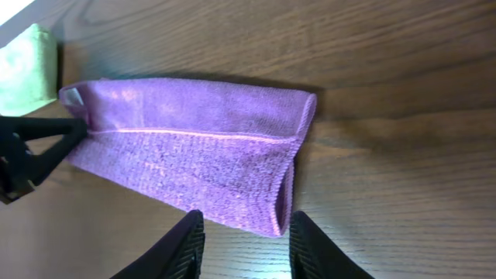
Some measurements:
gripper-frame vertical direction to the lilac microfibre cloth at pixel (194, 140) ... down
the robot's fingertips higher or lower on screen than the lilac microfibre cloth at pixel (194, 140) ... lower
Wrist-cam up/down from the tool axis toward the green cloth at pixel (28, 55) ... up
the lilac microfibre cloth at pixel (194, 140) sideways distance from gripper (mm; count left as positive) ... 47
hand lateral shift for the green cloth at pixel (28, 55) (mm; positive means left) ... 317
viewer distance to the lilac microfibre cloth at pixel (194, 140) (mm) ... 223
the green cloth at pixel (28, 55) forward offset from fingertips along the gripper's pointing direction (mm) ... 304
